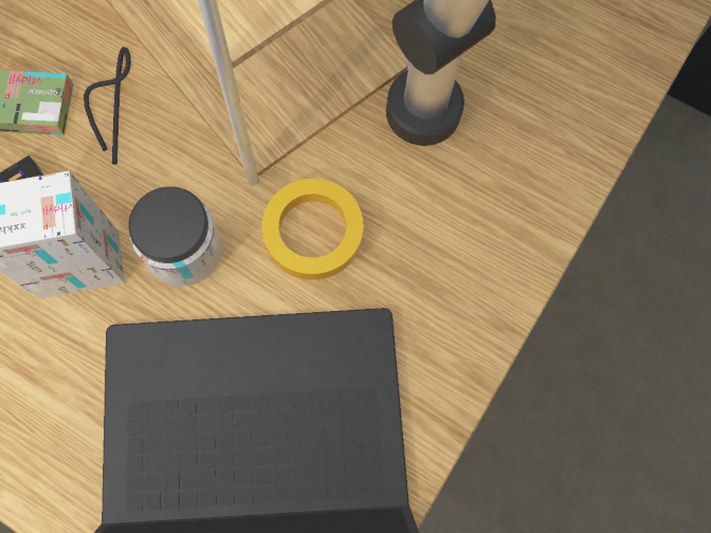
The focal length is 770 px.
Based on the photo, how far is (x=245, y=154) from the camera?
2.674 feet

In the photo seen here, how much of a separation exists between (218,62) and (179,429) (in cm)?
38.5

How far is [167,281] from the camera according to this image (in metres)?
0.843

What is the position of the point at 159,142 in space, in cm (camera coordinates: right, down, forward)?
(-23.5, -14.9, 91.0)

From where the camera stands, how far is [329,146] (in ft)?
2.996

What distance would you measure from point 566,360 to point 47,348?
3.994 ft

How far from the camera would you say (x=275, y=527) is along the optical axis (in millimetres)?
739

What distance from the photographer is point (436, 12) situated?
69.7cm

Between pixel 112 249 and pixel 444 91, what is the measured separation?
399mm

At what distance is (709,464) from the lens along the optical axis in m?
1.679

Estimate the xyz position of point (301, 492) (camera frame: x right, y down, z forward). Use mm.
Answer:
(-56, 232, 787)

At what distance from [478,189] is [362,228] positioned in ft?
0.492

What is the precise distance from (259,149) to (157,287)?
0.655ft

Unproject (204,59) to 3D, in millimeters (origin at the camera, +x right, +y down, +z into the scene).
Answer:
(-184, -253, 932)

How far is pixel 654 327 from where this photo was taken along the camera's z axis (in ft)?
5.784

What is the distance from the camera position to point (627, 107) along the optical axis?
93.7 centimetres

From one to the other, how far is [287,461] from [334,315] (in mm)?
163

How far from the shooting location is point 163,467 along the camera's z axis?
79.0 centimetres
